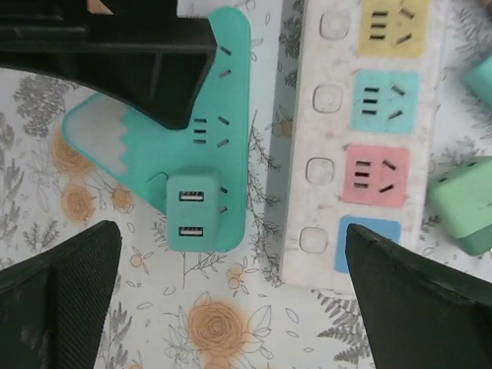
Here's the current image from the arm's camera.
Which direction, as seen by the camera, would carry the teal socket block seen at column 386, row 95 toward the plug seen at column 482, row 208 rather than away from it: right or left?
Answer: Right.
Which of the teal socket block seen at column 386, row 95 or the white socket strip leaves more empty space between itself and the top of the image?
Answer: The teal socket block.
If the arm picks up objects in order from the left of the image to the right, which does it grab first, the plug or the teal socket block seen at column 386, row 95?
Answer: The teal socket block.
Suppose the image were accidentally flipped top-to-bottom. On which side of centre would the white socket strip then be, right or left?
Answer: Right.
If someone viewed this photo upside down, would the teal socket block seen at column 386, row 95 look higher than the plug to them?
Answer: No.
